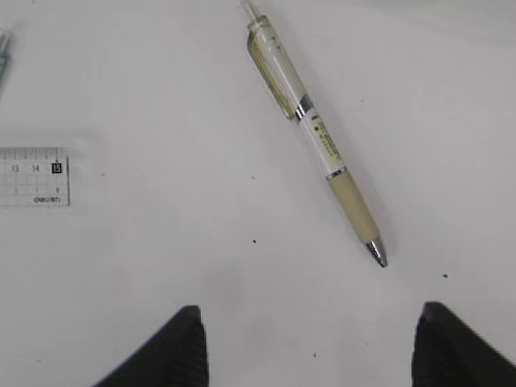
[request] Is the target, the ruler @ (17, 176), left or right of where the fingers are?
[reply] left
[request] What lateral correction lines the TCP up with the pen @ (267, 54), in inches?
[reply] left: 0.7 in
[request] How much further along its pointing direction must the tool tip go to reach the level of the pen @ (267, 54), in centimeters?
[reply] 15.7 cm
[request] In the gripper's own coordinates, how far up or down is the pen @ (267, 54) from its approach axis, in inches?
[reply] up: 1.6 in
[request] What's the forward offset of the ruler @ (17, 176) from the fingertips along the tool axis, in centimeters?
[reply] 14.4 cm
